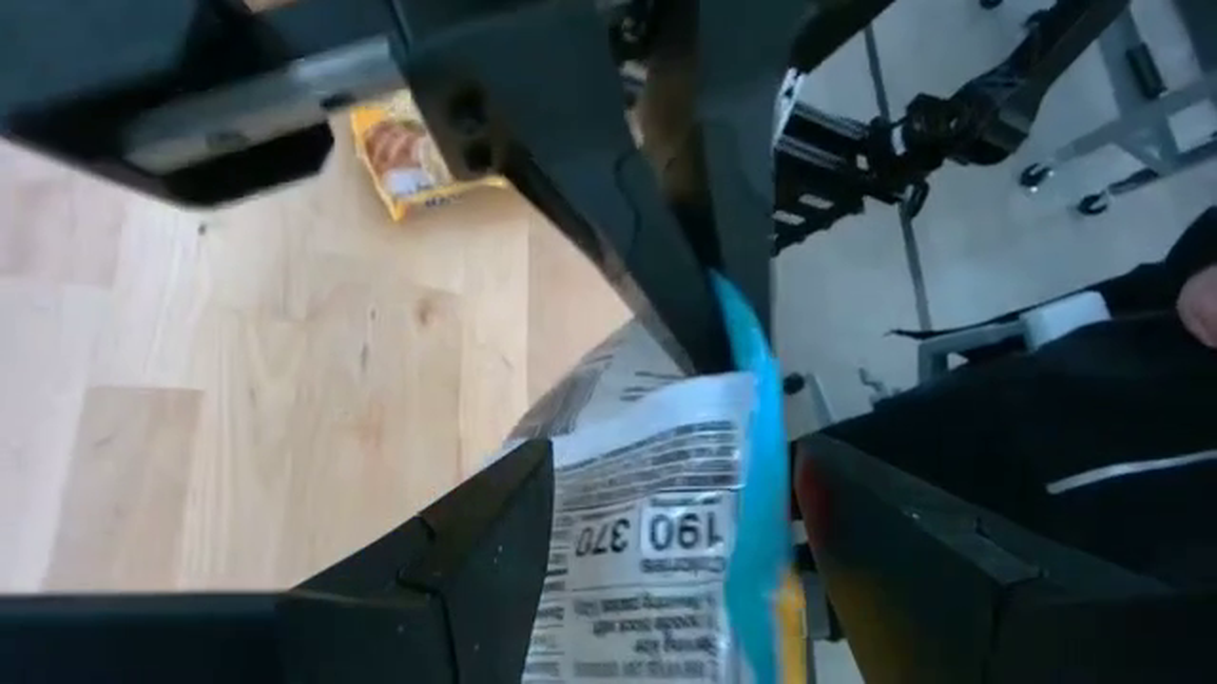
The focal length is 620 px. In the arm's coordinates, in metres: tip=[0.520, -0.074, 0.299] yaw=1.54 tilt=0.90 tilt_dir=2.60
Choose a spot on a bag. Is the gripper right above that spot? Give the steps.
Bag: pixel (664, 551)
Going straight down, the gripper lands at: (670, 455)
Gap right in the image: about -0.005 m
Gap up in the image: about -0.016 m
Image right, in the arm's axes = (cos(yaw), sin(yaw)) = (cos(1.54), sin(1.54)) = (0.031, 1.000)
Image up, in the arm's axes = (-sin(yaw), cos(yaw)) = (-1.000, 0.031)
Move = gap right * image right + gap up * image up = -0.005 * (0.031, 1.000) + (-0.016) * (-1.000, 0.031) = (0.016, -0.005) m
New position = tip + move = (0.520, -0.074) + (0.016, -0.005) = (0.536, -0.079) m
Distance to move = sqrt(0.016^2 + (-0.005)^2) = 0.017 m
Lined up (within 0.02 m)? 0.017 < 0.02, so yes
